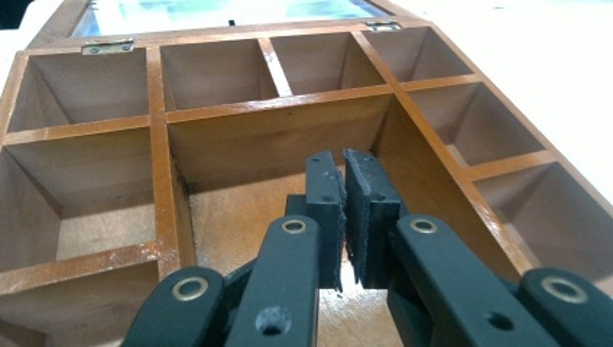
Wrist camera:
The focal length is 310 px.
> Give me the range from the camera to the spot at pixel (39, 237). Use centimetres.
13.9 cm
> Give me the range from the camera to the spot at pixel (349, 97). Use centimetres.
16.7 cm
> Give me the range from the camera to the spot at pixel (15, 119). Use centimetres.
13.7 cm
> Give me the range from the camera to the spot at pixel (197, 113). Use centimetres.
14.8 cm
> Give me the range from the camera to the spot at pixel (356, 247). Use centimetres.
8.9 cm
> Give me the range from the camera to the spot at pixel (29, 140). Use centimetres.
12.9 cm
